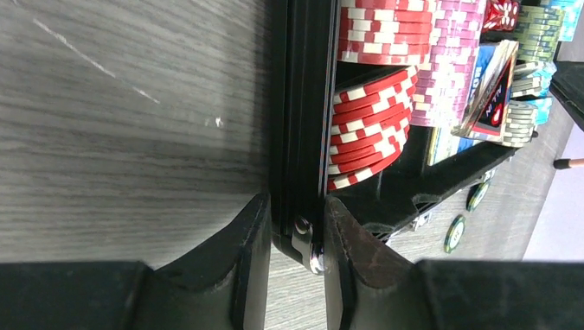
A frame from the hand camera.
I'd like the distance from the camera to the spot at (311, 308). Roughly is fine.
22 centimetres, roughly.
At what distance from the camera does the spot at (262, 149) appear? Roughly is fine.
Somewhere near 15 centimetres.
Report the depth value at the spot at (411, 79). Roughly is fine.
About 14 centimetres from the camera.
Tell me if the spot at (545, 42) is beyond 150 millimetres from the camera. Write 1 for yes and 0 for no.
1
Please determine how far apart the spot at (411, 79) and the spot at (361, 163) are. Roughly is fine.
Around 4 centimetres, point to point.
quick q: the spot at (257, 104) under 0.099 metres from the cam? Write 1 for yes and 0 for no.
0
